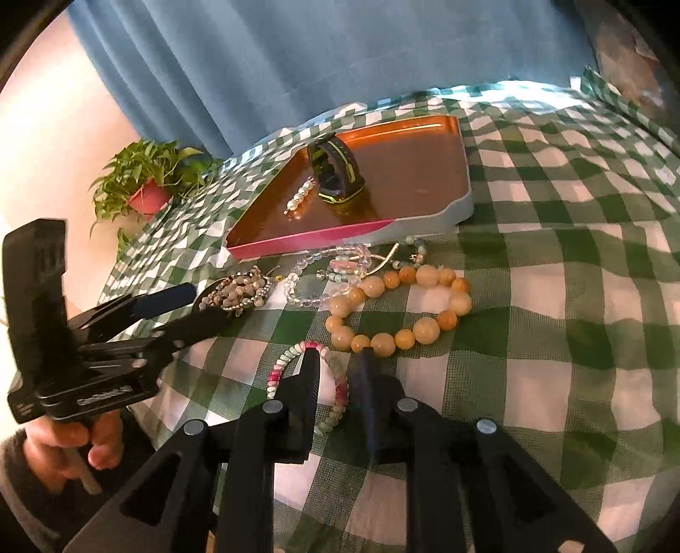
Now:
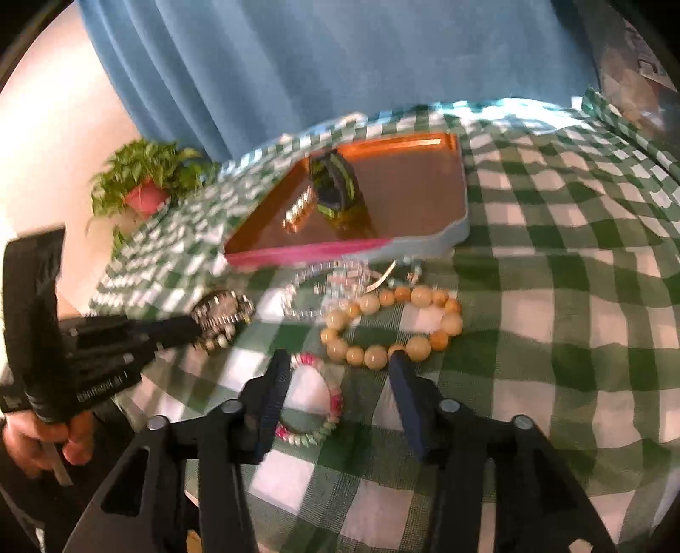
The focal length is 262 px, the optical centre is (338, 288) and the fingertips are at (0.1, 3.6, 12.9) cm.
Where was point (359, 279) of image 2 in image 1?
[362, 262]
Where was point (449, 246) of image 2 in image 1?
[452, 224]
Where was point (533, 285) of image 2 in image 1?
[542, 261]
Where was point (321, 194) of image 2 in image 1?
[321, 181]
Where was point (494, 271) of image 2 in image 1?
[501, 248]
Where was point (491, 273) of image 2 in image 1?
[498, 250]
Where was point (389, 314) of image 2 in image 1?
[394, 296]
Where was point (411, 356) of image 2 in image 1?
[418, 339]
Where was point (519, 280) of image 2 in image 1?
[527, 255]
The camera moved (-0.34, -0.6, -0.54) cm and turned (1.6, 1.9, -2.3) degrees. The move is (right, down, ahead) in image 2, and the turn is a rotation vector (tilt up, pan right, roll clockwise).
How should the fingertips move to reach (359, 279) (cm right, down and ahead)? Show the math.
In image 1: (362, 262)
Lens distortion: small
Corrected for the turn = (362, 262) rotated by (-1.6, -1.9, 2.3) degrees = (354, 270)
Parallax in y = 270 - 279 = -9 px, too small to triangulate
Estimated depth: about 17.5 cm
Right of the camera = (x - centre x) * depth / focal length = (359 - 338) * 17.5 / 262 = 1.4 cm
Down from the camera = (y - centre y) * depth / focal length = (279 - 288) * 17.5 / 262 = -0.6 cm
Offset = (right, down, depth) - fingertips = (1.4, -0.6, 17.5) - (0.1, 3.6, 12.9) = (1.3, -4.2, 4.6) cm
Is that point where the fingertips would close? no
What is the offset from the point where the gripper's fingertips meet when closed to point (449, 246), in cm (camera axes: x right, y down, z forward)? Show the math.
In image 1: (452, 224)
Lens distortion: small
Corrected for the turn = (452, 224) rotated by (-1.6, -1.9, 2.3) degrees = (443, 237)
Parallax in y = 237 - 246 = -9 px, too small to triangulate
Estimated depth: about 16.2 cm
Right of the camera: about 7.4 cm
Down from the camera: about -2.8 cm
Offset = (right, down, depth) - fingertips = (7.4, -2.8, 16.2) - (0.1, 3.6, 12.9) = (7.3, -6.4, 3.3) cm
Is that point where the fingertips would close? no
